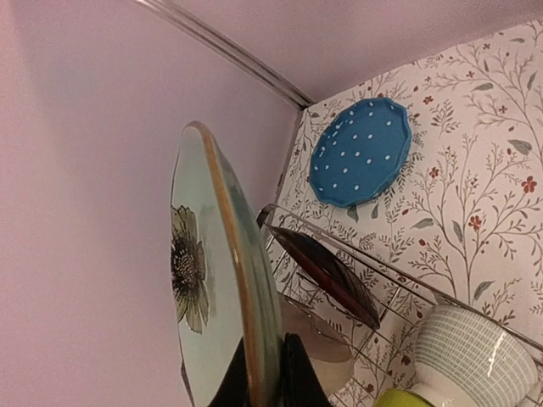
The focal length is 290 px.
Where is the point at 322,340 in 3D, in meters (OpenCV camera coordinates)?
(0.051, 0.134, 0.250)

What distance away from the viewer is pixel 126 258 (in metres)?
0.430

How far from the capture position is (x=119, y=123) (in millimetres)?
445

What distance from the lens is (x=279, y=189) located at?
2.032 ft

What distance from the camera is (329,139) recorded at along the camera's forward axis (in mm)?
510

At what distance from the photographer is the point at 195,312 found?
0.669 ft

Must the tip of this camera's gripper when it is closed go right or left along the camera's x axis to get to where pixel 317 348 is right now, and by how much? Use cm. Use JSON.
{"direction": "right", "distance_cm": 4.2}

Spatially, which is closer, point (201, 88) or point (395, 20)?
point (395, 20)

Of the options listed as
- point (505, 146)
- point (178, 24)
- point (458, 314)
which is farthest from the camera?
point (178, 24)

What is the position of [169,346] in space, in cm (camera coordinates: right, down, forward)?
(-17.7, 26.0, 44.8)

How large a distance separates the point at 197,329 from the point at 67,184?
13.61 inches

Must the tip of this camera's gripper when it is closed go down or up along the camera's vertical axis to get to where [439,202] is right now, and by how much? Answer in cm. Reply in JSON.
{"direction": "up", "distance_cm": 4.9}

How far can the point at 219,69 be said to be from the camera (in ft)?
1.907

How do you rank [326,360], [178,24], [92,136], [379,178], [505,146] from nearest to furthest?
[326,360], [505,146], [379,178], [92,136], [178,24]

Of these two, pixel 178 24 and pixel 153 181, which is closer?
pixel 153 181

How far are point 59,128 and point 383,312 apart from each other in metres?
0.545

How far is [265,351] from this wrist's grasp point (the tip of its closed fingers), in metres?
0.034

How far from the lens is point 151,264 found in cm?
45.4

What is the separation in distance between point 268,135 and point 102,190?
0.373m

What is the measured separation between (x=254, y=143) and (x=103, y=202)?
0.333 metres

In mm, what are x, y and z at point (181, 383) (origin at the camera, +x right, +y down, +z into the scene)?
(-161, 342, 448)

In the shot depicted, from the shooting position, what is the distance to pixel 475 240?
252 mm

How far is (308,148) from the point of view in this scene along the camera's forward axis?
573mm

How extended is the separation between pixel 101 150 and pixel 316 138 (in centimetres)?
40.2

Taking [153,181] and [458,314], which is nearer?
[458,314]

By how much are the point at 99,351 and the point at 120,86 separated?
461 mm

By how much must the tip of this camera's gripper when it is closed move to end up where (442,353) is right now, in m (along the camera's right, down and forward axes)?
(0.113, 0.049, 0.054)
